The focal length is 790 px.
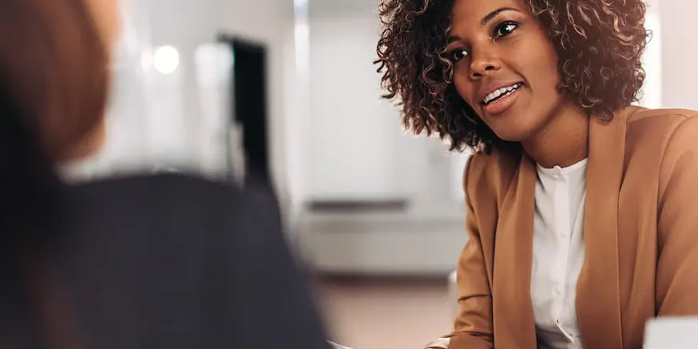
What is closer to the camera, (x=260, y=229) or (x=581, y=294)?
(x=260, y=229)

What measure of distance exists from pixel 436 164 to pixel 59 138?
3869 millimetres

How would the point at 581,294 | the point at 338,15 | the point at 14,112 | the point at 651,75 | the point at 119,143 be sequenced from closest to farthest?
the point at 14,112, the point at 581,294, the point at 651,75, the point at 119,143, the point at 338,15

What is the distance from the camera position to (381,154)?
409 cm

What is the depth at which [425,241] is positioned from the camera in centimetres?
405

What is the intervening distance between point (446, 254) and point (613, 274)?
3117mm

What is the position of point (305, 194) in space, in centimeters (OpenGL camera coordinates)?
(-22, -10, -402)

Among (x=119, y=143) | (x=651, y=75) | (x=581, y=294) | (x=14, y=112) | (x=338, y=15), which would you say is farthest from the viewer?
(x=338, y=15)

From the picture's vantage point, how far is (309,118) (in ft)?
12.9

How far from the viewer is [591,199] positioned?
985 mm

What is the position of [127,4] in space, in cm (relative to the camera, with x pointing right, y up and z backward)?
(-10, 7, -35)

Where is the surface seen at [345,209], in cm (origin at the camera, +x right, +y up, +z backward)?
(-2, -18, -414)

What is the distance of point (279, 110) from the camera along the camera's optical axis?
162 inches

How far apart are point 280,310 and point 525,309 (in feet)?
2.65

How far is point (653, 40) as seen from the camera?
1.31m

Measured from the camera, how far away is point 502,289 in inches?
41.6

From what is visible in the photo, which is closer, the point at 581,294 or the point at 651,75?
the point at 581,294

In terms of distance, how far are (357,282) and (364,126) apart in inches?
33.8

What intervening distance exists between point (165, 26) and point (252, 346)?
324 cm

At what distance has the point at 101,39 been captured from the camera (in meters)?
0.28

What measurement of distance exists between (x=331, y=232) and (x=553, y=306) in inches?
126

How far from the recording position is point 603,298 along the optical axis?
972mm

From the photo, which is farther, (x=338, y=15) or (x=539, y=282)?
(x=338, y=15)
